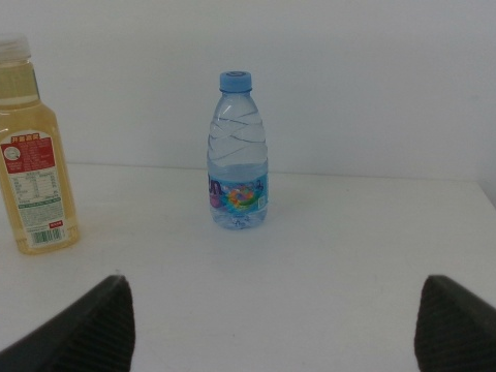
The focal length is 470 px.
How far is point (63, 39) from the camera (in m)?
0.61
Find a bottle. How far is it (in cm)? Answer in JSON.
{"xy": [20, 122], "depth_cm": 40.8}
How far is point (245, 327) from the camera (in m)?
0.38
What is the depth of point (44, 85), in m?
0.64
